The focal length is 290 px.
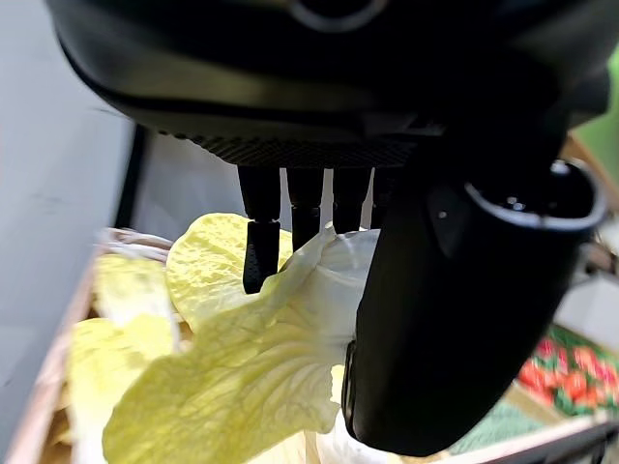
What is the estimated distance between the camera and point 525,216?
0.154 ft

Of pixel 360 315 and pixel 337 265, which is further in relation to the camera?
pixel 337 265

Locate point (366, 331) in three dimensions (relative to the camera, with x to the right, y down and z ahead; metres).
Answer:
(0.011, 0.023, 0.079)

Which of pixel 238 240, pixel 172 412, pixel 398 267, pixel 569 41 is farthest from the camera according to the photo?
pixel 238 240

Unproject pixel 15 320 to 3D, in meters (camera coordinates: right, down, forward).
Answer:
(-0.674, 0.165, 0.630)

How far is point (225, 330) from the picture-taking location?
0.135 m

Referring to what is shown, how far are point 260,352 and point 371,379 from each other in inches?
2.91

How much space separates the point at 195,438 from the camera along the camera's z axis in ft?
0.424

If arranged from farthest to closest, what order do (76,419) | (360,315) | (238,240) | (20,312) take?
(20,312) > (76,419) > (238,240) > (360,315)

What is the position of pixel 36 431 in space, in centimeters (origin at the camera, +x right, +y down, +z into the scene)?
(-20.2, 13.1, 20.0)

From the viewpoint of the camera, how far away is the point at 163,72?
0.048 metres

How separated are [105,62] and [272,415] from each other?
0.471 ft

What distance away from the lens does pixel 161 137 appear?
0.701 metres

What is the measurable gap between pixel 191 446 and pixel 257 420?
29mm

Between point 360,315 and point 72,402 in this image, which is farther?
point 72,402

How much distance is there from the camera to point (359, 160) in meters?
0.081

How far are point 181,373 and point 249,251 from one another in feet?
0.208

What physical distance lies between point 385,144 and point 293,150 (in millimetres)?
25

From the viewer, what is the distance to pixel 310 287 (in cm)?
13.8

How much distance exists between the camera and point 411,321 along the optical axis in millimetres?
60

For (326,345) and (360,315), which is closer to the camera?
(360,315)

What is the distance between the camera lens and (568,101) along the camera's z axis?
0.158 ft

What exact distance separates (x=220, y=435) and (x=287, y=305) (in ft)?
0.209
